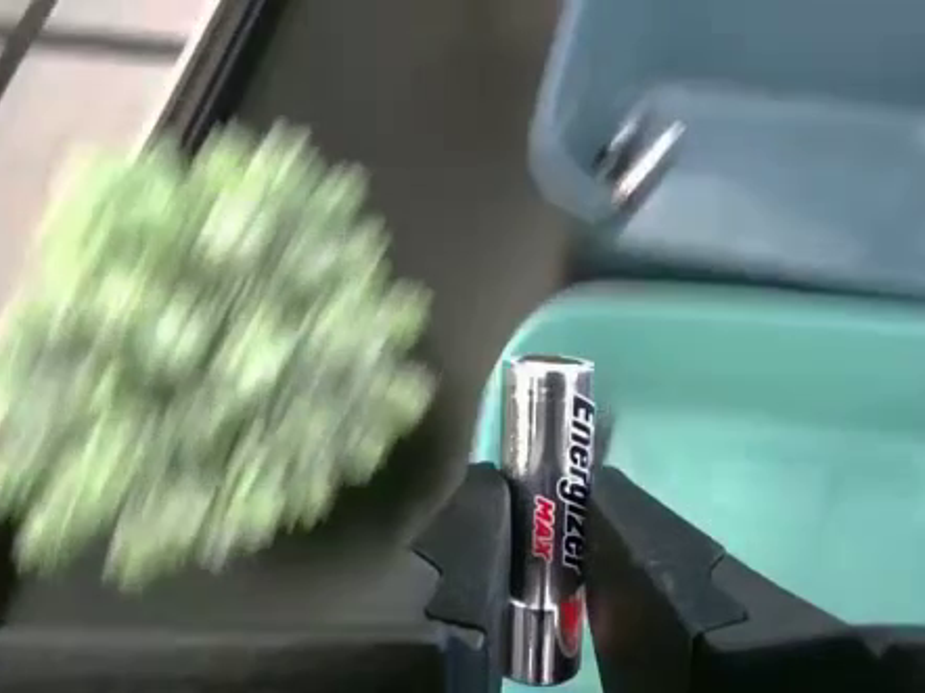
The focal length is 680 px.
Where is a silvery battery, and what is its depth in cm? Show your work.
Location: (549, 379)
Endpoints: (540, 684), (551, 357)
Size in the image = √((551 - 540)² + (684 - 357)²) = 327 px
Real size ≈ 4.7 cm
Distance from the camera = focal length · real size / size in the image = 680 · 4.7 / 327 = 9.8 cm
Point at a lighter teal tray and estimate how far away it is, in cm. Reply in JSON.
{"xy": [892, 442], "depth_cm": 26.7}
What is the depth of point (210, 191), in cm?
19.3
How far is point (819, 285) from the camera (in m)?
0.243
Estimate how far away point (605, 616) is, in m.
0.086
